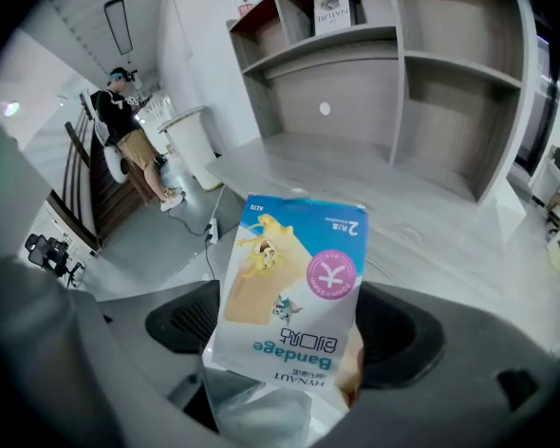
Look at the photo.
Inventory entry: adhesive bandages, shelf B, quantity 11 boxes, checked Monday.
What distance is the spot at pixel (215, 220) from the camera at? Close to 1019 mm.
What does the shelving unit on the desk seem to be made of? It seems to be made of wood or wood-look board with a greyish grain.
Could you figure out which of the small blue-and-white bandage packet near (297, 298) and the spot at pixel (215, 198) is farther away? The spot at pixel (215, 198) is deeper.
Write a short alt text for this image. Wrist-camera view of a cartoon-decorated bandage packet held upside down in front of a desk with shelves.
What's the distance to the spot at pixel (293, 85) from the camera position? 454 mm or so.
distance camera the spot at pixel (385, 177) It's 285 mm away.
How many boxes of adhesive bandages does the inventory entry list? The entry lists 11 boxes of adhesive bandages.
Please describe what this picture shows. A gripper holds an upside-down bandage packet with cartoon characters on it in front of a pale desk with shelves, while a person in a dark top and tan shorts stands near a staircase in the background.
